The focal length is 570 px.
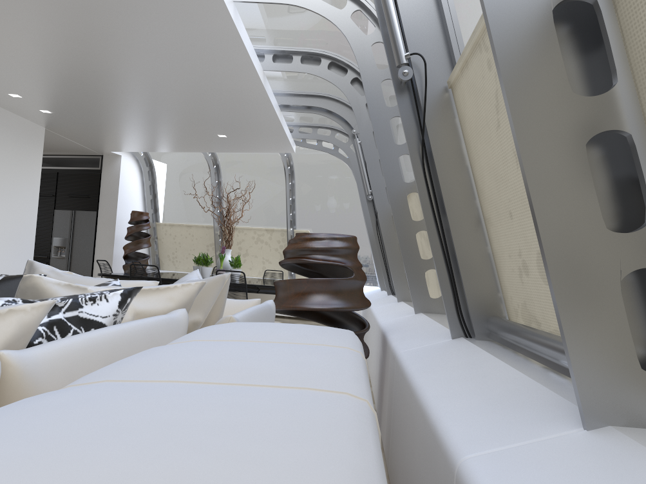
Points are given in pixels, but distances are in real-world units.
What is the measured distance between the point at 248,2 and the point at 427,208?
8.62 feet

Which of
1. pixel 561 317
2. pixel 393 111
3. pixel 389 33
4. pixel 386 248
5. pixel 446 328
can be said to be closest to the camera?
pixel 561 317

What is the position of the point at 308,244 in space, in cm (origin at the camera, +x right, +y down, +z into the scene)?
(-9, 2, 347)

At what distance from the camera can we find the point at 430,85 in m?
2.69

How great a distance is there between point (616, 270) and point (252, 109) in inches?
247

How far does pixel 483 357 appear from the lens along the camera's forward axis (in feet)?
7.01

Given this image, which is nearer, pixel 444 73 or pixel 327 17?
pixel 444 73

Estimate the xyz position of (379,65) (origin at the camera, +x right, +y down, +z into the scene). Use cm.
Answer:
(51, -160, 520)

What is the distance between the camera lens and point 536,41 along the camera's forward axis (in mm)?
1216

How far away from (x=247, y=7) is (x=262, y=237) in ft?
21.8

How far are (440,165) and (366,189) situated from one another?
4608 millimetres

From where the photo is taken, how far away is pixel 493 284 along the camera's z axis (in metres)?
2.63

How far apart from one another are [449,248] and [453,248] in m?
0.02

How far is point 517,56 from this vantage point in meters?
1.22

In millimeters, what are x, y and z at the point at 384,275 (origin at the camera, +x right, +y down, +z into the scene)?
(786, 434, 7332)

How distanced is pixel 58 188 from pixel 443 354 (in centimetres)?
1076

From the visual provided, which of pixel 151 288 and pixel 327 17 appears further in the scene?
pixel 327 17

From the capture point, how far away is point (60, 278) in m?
2.41

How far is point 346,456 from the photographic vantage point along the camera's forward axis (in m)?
0.52

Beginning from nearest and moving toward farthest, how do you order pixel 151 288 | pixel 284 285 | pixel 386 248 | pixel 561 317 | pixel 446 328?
pixel 561 317
pixel 151 288
pixel 446 328
pixel 284 285
pixel 386 248

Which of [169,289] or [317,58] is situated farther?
[317,58]

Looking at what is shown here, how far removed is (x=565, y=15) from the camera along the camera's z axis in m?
1.30

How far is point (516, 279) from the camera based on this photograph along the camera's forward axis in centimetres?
232
